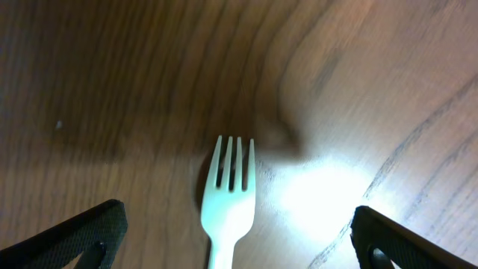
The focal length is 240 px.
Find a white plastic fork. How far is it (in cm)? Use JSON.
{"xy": [228, 206], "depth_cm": 11.5}
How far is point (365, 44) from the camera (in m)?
0.108
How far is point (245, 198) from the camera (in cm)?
11.5
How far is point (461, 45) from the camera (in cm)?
10.8
